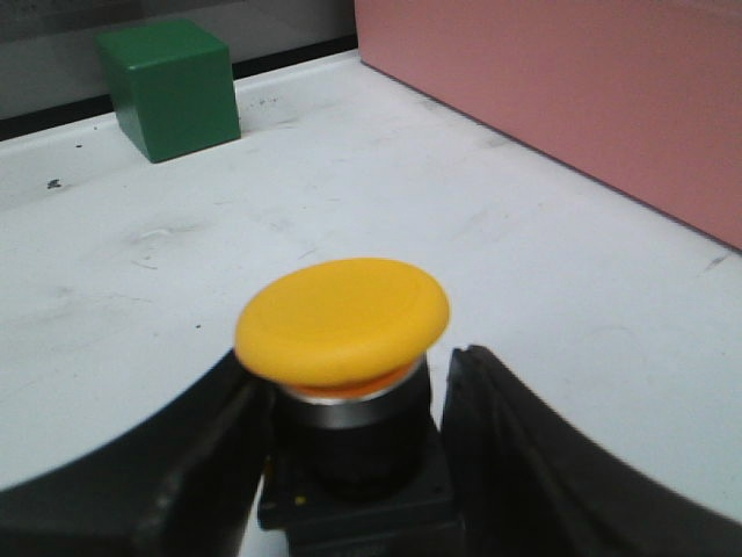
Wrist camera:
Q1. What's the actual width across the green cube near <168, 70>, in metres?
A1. 0.062 m

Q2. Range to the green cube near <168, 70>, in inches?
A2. 10.3 in

